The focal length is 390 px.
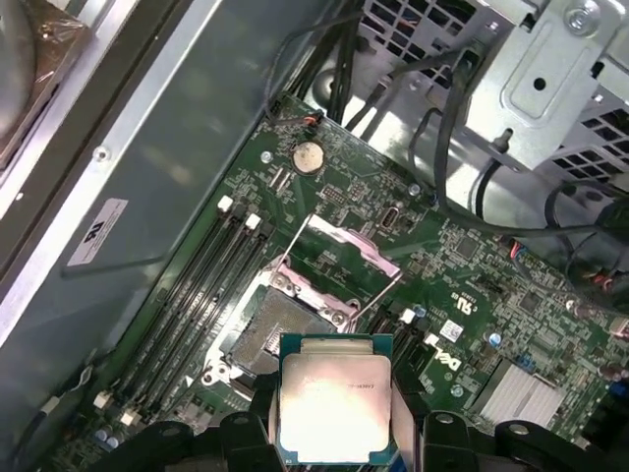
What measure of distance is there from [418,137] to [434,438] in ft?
0.717

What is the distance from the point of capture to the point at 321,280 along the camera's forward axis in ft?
0.860

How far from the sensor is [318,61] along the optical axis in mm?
272

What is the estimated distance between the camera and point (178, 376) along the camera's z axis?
25.8cm

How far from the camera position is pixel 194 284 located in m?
0.256

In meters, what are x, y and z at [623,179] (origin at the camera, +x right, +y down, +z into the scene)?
(0.193, -0.038, 0.240)

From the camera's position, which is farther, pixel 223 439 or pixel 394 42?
pixel 394 42

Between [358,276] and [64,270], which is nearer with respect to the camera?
[64,270]

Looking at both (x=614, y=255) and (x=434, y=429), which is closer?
(x=434, y=429)

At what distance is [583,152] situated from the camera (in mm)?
240

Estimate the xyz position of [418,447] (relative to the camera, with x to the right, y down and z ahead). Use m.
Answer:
(0.029, 0.058, 0.107)

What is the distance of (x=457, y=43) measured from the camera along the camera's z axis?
21.6 centimetres

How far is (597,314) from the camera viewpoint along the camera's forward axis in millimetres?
267

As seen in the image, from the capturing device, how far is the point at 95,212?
0.138 metres

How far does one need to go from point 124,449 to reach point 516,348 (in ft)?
0.841

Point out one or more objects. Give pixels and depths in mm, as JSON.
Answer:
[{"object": "flat square silver-grey cpu", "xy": [335, 401], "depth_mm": 144}, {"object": "open socket", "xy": [267, 335], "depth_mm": 258}]

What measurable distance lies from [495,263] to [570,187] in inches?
3.29

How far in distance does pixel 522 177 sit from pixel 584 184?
3.8 cm
